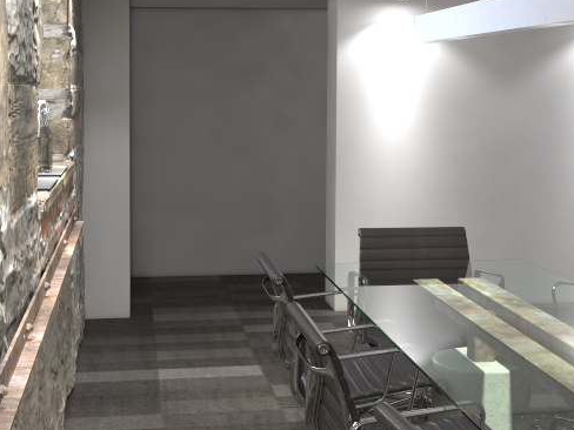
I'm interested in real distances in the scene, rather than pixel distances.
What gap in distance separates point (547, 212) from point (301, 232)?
1999 mm

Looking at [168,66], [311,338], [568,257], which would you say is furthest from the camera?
[168,66]

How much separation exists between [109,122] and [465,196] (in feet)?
7.61

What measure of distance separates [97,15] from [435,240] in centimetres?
286

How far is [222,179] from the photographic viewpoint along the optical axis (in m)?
7.91

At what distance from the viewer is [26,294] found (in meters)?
2.98

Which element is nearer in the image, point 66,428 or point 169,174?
point 66,428

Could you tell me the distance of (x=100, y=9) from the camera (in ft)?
20.7

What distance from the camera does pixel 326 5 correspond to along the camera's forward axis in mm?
7535

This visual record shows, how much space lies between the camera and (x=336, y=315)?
6623mm

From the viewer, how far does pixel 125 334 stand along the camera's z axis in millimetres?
6130

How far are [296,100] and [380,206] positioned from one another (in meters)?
1.55

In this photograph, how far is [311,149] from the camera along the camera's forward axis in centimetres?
798

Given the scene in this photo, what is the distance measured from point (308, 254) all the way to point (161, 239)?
1129 mm

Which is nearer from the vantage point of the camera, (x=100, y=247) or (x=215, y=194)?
(x=100, y=247)

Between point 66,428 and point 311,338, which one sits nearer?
point 311,338

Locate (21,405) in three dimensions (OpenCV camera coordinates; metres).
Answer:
(-0.73, 0.52, 2.95)

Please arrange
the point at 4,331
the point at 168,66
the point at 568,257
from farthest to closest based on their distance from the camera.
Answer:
1. the point at 168,66
2. the point at 568,257
3. the point at 4,331

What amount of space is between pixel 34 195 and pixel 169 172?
15.1 ft

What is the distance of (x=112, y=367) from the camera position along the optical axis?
5.43 m

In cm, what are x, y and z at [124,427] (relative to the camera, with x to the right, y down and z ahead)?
(-68, 89, 450)

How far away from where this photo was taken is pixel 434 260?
14.7ft

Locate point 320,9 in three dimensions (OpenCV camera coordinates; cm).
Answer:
(26, -156, 786)
